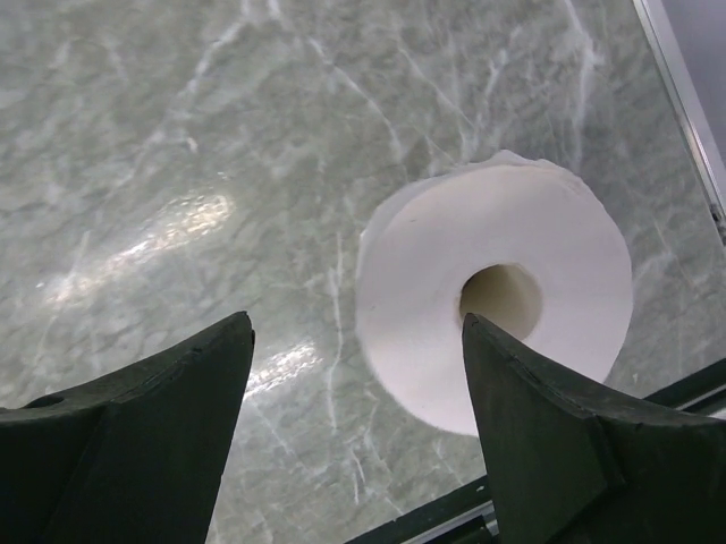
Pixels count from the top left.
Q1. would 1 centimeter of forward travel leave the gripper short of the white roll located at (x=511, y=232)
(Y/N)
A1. Y.

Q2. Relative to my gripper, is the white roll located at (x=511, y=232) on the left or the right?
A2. Right.

